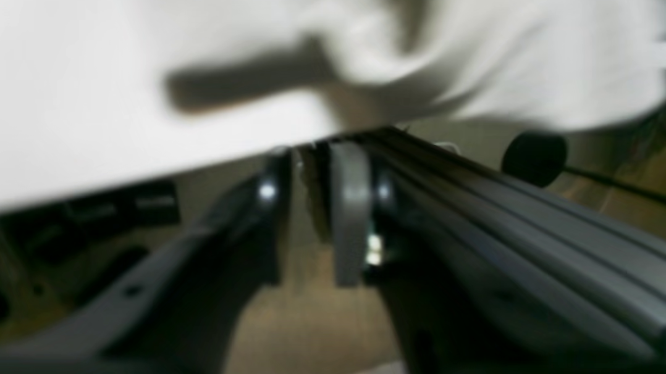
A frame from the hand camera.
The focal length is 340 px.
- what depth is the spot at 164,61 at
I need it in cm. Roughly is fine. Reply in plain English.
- Along the camera's viewing axis, the spot at 164,61 is 10 cm out.
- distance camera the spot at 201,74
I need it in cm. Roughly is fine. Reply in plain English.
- From where the picture was taken, the spot at 201,74 is about 11 cm away.
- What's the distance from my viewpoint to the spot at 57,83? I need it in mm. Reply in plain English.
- Measured from the camera, the spot at 57,83 is 98 mm away.
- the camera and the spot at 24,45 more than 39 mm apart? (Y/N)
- Y
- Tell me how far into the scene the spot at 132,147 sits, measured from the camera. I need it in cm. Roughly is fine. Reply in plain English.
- Relative to the camera, the spot at 132,147 sits at a depth of 11 cm.
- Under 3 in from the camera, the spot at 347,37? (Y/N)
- N
